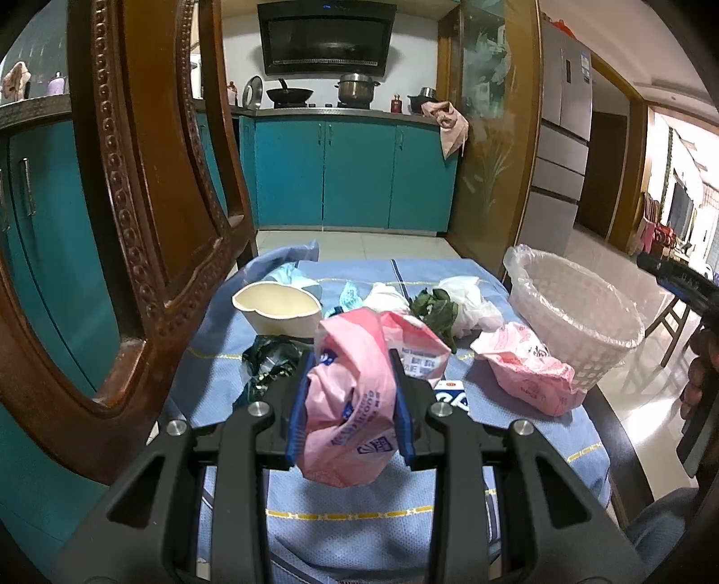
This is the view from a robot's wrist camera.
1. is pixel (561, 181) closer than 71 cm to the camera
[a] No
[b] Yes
a
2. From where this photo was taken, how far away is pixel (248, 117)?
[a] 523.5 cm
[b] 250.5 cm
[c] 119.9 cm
c
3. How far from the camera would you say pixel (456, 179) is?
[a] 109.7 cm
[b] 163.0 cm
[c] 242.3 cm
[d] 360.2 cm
b
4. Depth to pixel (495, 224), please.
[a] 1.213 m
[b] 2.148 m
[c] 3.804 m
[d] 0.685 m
a
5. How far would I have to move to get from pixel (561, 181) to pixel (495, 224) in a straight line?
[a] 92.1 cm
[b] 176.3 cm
a
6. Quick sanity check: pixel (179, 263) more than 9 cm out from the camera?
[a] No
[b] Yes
b
